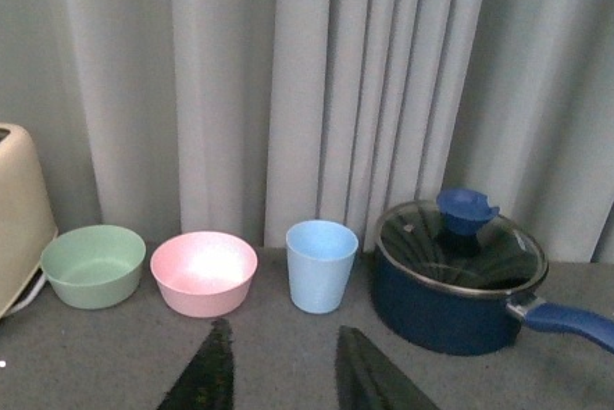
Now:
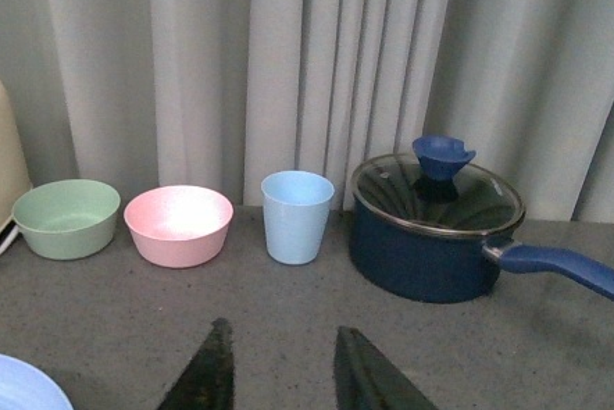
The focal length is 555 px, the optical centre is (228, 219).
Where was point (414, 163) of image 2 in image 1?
[436, 212]
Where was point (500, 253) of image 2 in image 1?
[524, 312]
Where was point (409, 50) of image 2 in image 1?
[431, 101]
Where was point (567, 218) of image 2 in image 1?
[587, 260]
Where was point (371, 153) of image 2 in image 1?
[392, 198]
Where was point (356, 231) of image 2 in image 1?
[378, 279]
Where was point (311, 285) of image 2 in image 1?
[336, 336]
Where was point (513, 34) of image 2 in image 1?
[535, 86]
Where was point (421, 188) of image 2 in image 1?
[444, 241]
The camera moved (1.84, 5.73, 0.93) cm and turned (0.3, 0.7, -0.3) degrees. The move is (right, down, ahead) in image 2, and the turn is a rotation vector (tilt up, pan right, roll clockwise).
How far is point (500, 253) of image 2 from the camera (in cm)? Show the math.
In image 1: (524, 312)
Lens distortion: small
With the camera's turn undone = (524, 312) rotated by (-0.3, -0.7, 0.3) degrees = (515, 316)
Shift in y = 316 - 253 = 63 px
Pixels from centre = 316 - 219 = 97 px
Depth = (focal length · move down - pixels from centre · move ahead) / shift = (555 · 5.73 - 97 · 0.93) / 63 = (3180.15 - 90.21) / 63 = 3089.94 / 63 = 49.0 cm
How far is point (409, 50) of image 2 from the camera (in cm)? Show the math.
In image 1: (431, 101)
Lens distortion: small
With the camera's turn undone = (431, 101) rotated by (-0.3, -0.7, 0.3) degrees = (424, 106)
Shift in y = 106 - 50 = 56 px
Pixels from centre = 106 - 219 = -113 px
Depth = (focal length · move down - pixels from centre · move ahead) / shift = (555 · 5.73 - (-113) · 0.93) / 56 = (3180.15 - (-105.09)) / 56 = 3285.24 / 56 = 58.7 cm
